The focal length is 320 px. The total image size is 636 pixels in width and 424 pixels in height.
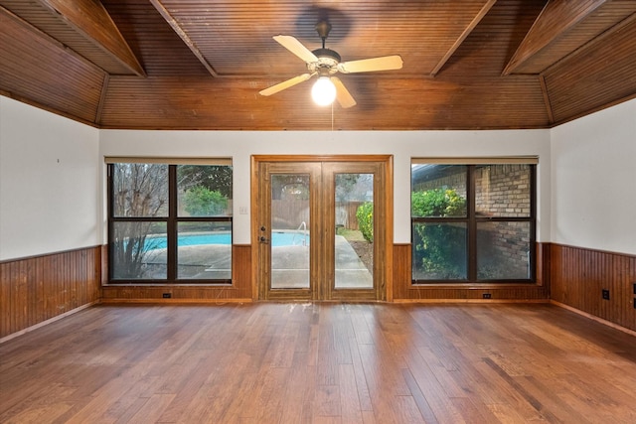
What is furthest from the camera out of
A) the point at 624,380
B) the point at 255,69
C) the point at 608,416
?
the point at 255,69

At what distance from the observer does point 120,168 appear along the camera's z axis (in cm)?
464

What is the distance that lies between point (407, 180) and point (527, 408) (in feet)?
9.86

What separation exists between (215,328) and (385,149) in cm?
320

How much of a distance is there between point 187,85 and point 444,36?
9.98 feet

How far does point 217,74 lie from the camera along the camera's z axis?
3.84 m

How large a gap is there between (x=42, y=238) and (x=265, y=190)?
267 centimetres

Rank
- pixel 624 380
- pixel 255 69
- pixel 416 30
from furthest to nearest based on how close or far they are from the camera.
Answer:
pixel 255 69
pixel 416 30
pixel 624 380

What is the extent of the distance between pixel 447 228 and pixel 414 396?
2.90 m

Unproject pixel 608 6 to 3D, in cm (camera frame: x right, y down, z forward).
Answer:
(237, -168, 261)

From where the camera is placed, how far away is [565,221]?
4.29m

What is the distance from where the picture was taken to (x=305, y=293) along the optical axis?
462cm

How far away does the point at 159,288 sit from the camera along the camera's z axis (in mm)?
4562

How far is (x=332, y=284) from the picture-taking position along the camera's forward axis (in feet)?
15.2

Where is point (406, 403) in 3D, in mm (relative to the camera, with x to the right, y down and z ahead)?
(608, 1310, 2180)

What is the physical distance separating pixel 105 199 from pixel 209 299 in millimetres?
2071

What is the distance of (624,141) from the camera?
3.49 meters

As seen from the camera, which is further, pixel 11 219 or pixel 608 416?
pixel 11 219

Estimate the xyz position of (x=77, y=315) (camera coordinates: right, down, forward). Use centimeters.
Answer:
(-301, 129, 399)

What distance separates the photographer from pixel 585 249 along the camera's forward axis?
13.1ft

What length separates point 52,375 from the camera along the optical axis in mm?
2555

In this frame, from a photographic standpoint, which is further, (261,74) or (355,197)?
(355,197)
